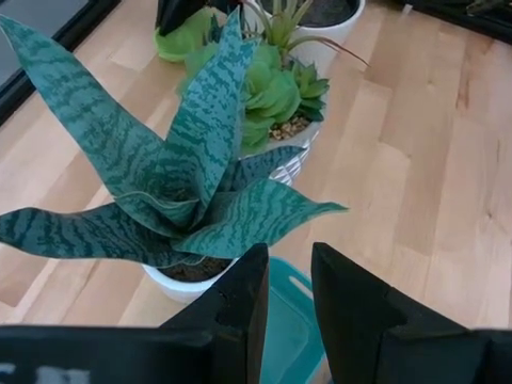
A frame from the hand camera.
distance left right from fingers to the plant pots seen at column 180, row 44?
Left 11.5 centimeters
what's the forward distance to the plant pots seen at column 180, row 44 from the fingertips along the gripper's axis
Approximately 42.0 centimeters
Vertical offset of the plant pots seen at column 180, row 44 w.r.t. gripper axis, end-effector frame.
Up 9.0 centimeters
